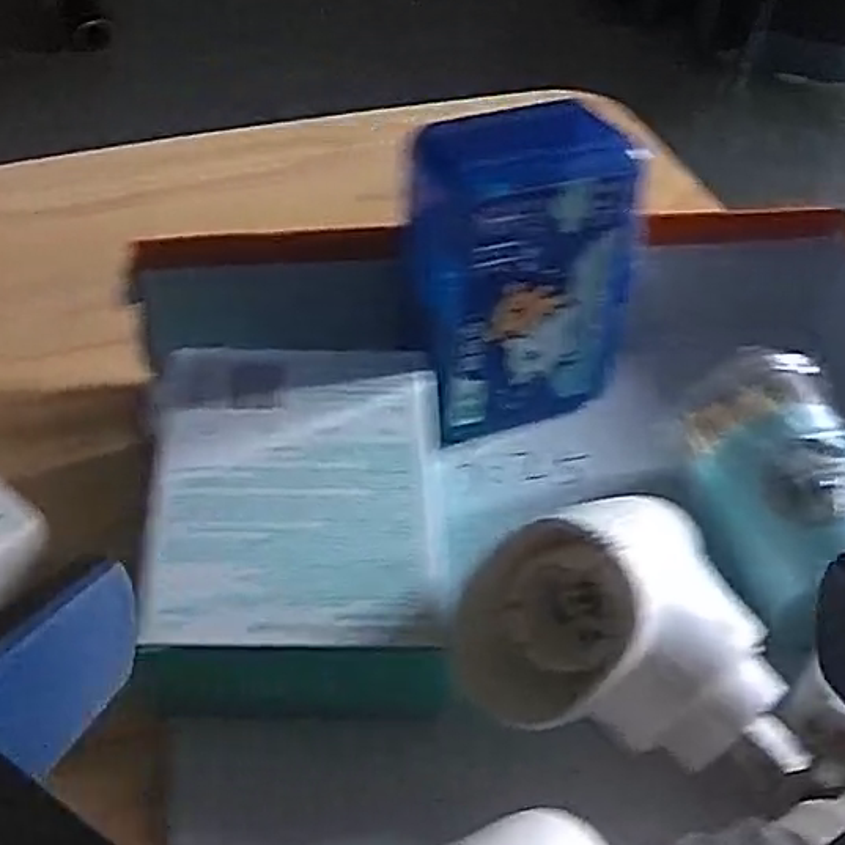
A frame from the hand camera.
With the camera looking straight north, which compass direction, west or east, leads from the light blue bottle at pixel (x=785, y=487) toward the upright blue pack?
west
If the upright blue pack rolls and bumps the light blue bottle at pixel (x=785, y=487), does the light blue bottle at pixel (x=785, y=487) get pushed left or right as the camera sees it?
right
If pixels are streamed from the bottom row upward, does the upright blue pack arrive after the light blue bottle at pixel (x=785, y=487)?
yes
